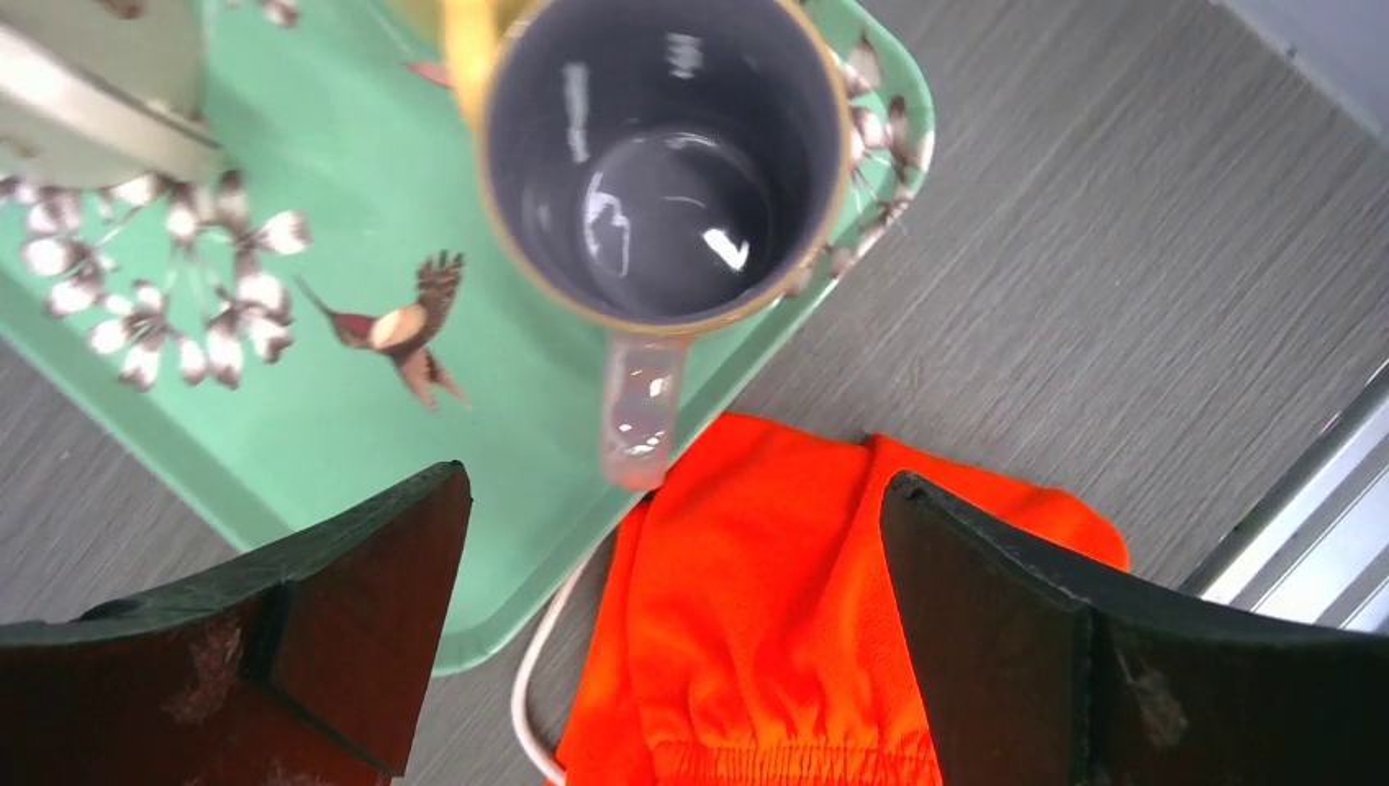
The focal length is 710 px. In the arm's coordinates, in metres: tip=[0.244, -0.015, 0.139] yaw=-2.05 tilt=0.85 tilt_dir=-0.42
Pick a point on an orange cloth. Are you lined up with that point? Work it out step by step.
Orange cloth: pixel (749, 683)
Where the gripper would land if lowered straight down: (698, 442)
Error right in the picture ≈ 0.017 m
Error up in the picture ≈ -0.077 m
Picture right, in the arm's axes = (cos(yaw), sin(yaw)) = (cos(-2.05), sin(-2.05)) = (-0.461, -0.887)
Picture up, in the arm's axes = (-sin(yaw), cos(yaw)) = (0.887, -0.461)
Move = error right * picture right + error up * picture up = 0.017 * (-0.461, -0.887) + (-0.077) * (0.887, -0.461) = (-0.076, 0.020) m
Goal = tip + move = (0.244, -0.015) + (-0.076, 0.020) = (0.168, 0.005) m
Length of the move = sqrt((-0.076)^2 + 0.020^2) = 0.079 m
Lined up (within 0.02 m)? 0.079 >= 0.02, so no
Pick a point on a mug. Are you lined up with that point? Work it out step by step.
Mug: pixel (657, 107)
Where the gripper would land if lowered straight down: (698, 442)
Error right in the picture ≈ -0.012 m
Error up in the picture ≈ 0.113 m
Picture right, in the arm's axes = (cos(yaw), sin(yaw)) = (cos(-2.05), sin(-2.05)) = (-0.461, -0.887)
Picture up, in the arm's axes = (-sin(yaw), cos(yaw)) = (0.887, -0.461)
Move = error right * picture right + error up * picture up = -0.012 * (-0.461, -0.887) + 0.113 * (0.887, -0.461) = (0.106, -0.041) m
Goal = tip + move = (0.244, -0.015) + (0.106, -0.041) = (0.350, -0.056) m
Length of the move = sqrt(0.106^2 + (-0.041)^2) = 0.114 m
Lined up (within 0.02 m)? 0.114 >= 0.02, so no
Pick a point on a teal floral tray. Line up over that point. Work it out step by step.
Teal floral tray: pixel (205, 298)
Where the gripper would land if lowered straight down: (698, 442)
Error right in the picture ≈ -0.199 m
Error up in the picture ≈ 0.057 m
Picture right, in the arm's axes = (cos(yaw), sin(yaw)) = (cos(-2.05), sin(-2.05)) = (-0.461, -0.887)
Picture up, in the arm's axes = (-sin(yaw), cos(yaw)) = (0.887, -0.461)
Move = error right * picture right + error up * picture up = -0.199 * (-0.461, -0.887) + 0.057 * (0.887, -0.461) = (0.142, 0.150) m
Goal = tip + move = (0.244, -0.015) + (0.142, 0.150) = (0.386, 0.135) m
Length of the move = sqrt(0.142^2 + 0.150^2) = 0.207 m
Already lined up (within 0.02 m)? 0.207 >= 0.02, so no
